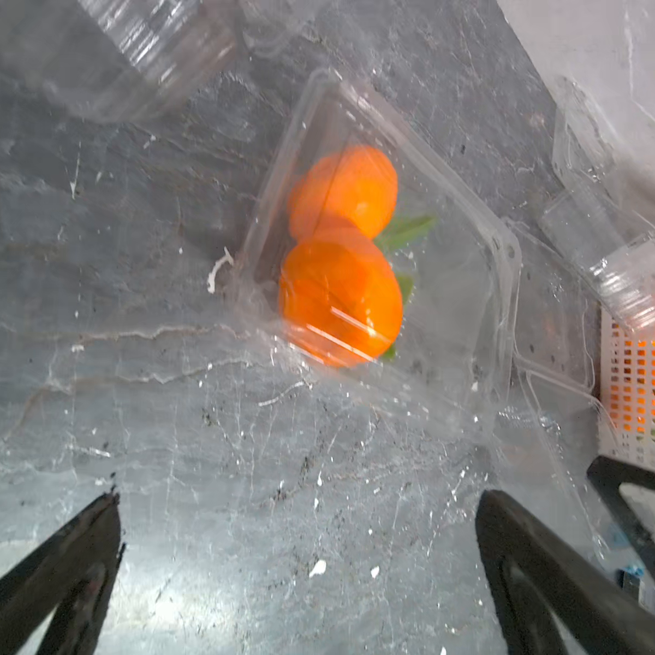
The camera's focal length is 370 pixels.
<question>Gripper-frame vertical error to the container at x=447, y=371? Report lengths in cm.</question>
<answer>down by 9.4 cm</answer>
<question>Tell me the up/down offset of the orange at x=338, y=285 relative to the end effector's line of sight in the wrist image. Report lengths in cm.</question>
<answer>up by 2.3 cm</answer>
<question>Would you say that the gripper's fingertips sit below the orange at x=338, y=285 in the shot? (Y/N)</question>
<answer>Y</answer>
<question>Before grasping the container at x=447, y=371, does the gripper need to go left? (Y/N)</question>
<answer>N</answer>
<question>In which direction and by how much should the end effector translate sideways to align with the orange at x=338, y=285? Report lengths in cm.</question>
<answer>right by 1.6 cm</answer>
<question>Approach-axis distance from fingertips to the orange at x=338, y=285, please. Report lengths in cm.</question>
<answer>roughly 9.3 cm</answer>
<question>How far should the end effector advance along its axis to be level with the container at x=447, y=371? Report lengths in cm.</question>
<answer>roughly 19.5 cm</answer>
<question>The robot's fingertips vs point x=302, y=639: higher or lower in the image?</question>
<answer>higher</answer>
